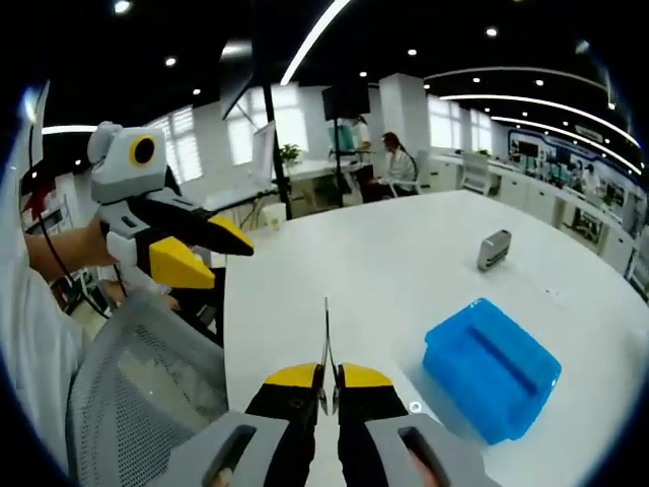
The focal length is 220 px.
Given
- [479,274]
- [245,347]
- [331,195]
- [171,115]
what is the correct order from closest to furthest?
[245,347] → [479,274] → [331,195] → [171,115]

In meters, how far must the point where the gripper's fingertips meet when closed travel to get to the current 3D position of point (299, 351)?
0.165

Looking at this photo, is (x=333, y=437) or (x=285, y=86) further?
(x=285, y=86)

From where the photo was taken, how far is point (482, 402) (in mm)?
129

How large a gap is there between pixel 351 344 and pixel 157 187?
29.5cm

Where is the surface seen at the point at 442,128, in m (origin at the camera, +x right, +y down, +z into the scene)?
(2.942, -3.344, 4.132)

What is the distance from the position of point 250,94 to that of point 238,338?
471.9cm

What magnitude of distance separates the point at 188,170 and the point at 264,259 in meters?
4.380

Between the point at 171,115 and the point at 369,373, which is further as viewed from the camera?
the point at 171,115

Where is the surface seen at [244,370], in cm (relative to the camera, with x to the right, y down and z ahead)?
(-11.0, 14.9, 24.6)

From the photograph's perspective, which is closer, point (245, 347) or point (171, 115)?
point (245, 347)

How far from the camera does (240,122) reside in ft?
11.218

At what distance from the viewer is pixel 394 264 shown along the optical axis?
428 mm

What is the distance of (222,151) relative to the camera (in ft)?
11.685

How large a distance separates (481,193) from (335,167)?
1.962 metres

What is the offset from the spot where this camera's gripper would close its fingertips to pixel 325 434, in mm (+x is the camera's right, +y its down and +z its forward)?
(-6, 120, 44)

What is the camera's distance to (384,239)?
1.730 ft

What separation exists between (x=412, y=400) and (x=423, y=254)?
1.090 ft

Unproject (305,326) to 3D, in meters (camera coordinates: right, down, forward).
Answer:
(-0.032, 0.100, 0.312)

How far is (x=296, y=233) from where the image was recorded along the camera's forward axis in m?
0.616

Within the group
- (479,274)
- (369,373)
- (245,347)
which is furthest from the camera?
(479,274)

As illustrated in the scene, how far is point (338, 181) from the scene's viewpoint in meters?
1.957

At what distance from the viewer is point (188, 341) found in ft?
0.776

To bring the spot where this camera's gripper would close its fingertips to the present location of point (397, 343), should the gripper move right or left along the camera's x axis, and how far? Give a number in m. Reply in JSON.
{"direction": "right", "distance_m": 0.091}

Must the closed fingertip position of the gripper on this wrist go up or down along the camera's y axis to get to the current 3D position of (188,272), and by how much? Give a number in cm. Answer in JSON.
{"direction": "up", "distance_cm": 5.4}

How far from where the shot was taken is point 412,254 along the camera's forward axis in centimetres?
45.5

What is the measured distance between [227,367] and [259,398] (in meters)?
0.240
